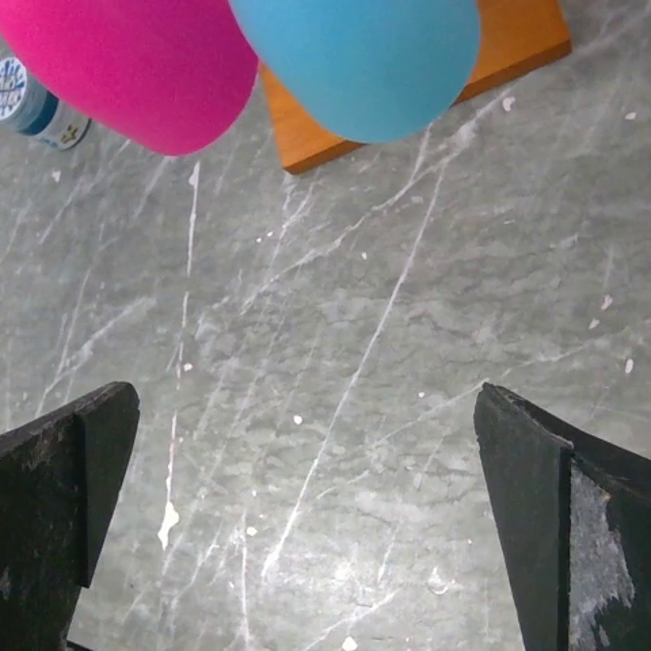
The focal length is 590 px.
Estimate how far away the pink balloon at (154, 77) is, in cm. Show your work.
True size ~ 9.0 cm
Endpoints: (37, 77), (255, 77)
Size in pixels = 255 - 37 = 218 px
Depth = focal length * true size / size in pixels = 590 * 9.0 / 218 = 24.4 cm
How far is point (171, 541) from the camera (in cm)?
48.3
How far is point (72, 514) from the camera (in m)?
0.12
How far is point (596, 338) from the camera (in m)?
0.36
